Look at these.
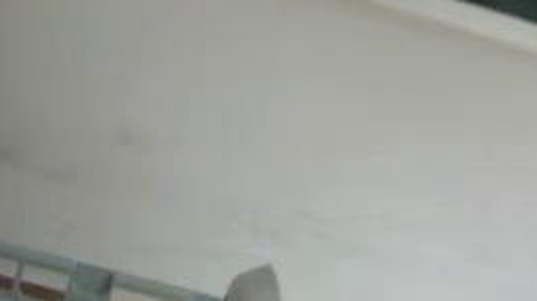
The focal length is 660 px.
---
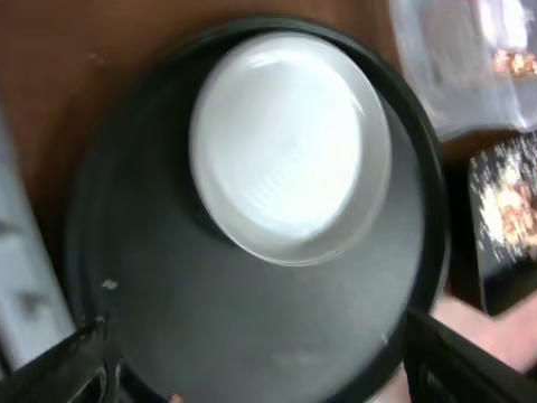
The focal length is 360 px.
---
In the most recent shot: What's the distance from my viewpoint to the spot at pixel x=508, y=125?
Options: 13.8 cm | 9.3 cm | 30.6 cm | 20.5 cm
30.6 cm
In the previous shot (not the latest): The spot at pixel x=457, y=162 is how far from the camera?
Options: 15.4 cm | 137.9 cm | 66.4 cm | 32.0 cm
66.4 cm
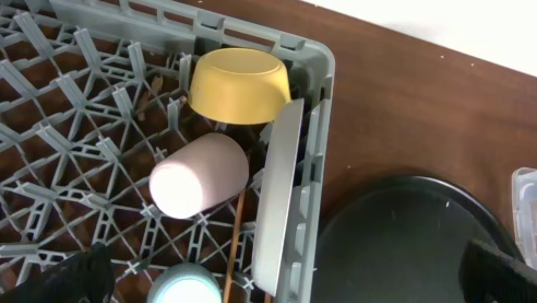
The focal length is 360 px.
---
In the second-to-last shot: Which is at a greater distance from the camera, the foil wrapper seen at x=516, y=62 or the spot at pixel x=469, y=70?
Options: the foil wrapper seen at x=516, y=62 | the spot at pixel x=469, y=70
the foil wrapper seen at x=516, y=62
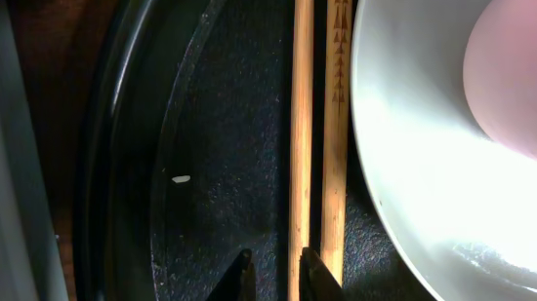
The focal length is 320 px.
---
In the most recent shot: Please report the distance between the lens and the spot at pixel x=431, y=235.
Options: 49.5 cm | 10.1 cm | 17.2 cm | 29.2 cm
10.1 cm
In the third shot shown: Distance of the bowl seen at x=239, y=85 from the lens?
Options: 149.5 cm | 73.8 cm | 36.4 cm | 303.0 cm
36.4 cm
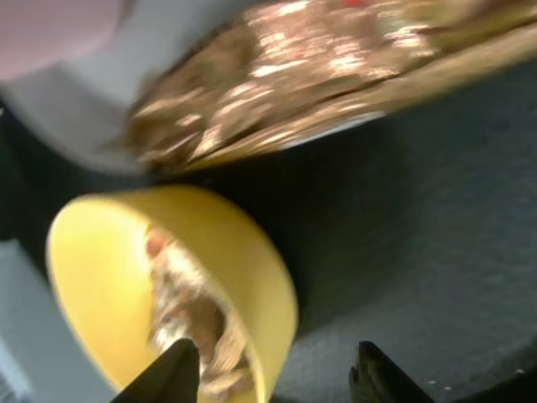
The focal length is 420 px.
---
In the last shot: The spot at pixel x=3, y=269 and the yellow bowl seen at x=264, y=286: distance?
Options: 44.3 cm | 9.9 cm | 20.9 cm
20.9 cm
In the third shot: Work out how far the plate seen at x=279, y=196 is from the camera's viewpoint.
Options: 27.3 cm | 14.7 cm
27.3 cm
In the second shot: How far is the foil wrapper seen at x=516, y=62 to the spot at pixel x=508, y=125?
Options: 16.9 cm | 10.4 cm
16.9 cm
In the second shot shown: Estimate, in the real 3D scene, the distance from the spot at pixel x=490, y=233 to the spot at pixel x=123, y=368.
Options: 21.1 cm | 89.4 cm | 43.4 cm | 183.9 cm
43.4 cm
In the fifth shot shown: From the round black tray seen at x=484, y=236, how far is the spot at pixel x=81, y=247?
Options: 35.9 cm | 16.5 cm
16.5 cm
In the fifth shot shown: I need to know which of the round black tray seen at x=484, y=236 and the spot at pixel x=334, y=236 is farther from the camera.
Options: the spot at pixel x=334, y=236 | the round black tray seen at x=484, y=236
the spot at pixel x=334, y=236
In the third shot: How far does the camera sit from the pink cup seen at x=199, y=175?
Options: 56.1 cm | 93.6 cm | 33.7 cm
33.7 cm
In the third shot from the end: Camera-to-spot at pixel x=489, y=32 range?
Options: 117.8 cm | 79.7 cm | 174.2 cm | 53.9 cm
53.9 cm
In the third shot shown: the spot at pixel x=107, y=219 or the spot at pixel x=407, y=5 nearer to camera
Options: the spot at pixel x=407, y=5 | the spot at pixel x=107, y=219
the spot at pixel x=107, y=219
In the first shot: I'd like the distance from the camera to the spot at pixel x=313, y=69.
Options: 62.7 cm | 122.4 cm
62.7 cm
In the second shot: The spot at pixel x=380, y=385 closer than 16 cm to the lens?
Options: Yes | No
No
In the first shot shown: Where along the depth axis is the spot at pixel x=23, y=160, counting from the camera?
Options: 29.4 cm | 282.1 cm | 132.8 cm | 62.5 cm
62.5 cm
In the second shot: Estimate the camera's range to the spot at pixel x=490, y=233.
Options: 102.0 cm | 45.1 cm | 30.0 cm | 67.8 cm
45.1 cm
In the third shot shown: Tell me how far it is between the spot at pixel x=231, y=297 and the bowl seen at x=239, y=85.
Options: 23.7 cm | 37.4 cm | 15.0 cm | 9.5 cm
23.7 cm
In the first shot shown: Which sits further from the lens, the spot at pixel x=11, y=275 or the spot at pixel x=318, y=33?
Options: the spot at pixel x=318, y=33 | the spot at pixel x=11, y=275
the spot at pixel x=318, y=33
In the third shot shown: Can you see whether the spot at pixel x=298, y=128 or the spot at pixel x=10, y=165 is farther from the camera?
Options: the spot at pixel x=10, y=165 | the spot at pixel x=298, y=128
the spot at pixel x=10, y=165
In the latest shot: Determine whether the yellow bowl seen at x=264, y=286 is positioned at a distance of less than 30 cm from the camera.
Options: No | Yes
Yes
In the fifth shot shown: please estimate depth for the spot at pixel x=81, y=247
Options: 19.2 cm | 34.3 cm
19.2 cm
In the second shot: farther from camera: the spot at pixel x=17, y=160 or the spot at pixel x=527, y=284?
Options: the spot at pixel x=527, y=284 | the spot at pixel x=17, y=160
the spot at pixel x=527, y=284
